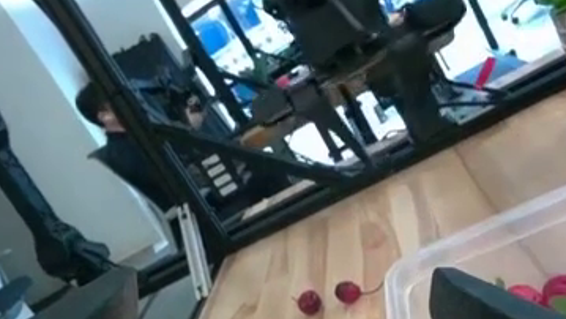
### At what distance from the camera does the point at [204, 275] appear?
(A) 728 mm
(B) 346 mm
A

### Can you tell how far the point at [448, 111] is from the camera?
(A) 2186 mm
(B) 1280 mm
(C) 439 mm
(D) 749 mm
D

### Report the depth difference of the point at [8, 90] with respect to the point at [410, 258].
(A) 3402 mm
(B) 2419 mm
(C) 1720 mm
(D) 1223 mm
A

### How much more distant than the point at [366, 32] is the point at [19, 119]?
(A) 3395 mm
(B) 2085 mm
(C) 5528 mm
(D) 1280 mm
A

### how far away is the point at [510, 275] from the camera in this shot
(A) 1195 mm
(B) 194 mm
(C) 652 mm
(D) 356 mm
D

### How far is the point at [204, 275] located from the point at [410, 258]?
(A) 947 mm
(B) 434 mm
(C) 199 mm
B

